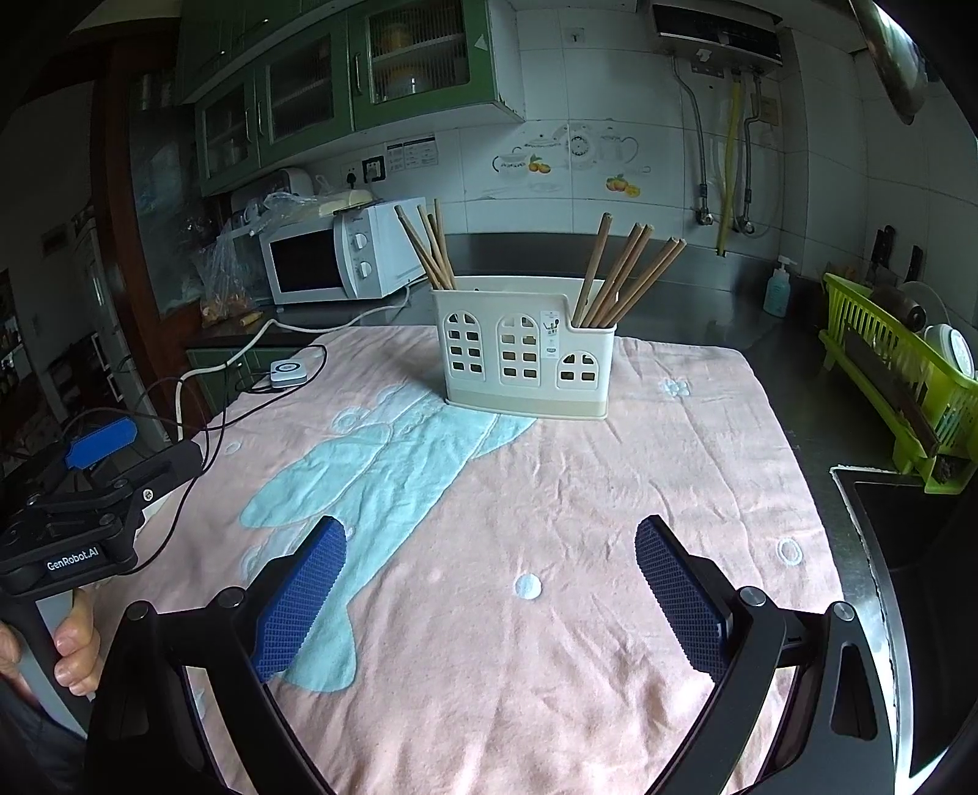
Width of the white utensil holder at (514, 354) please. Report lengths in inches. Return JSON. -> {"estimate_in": 7.4}
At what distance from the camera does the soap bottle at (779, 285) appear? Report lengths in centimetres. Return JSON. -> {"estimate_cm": 71.4}
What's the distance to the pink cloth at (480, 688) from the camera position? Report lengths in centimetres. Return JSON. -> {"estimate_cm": 19.0}
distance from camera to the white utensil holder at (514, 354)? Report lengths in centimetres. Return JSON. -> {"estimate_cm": 39.2}
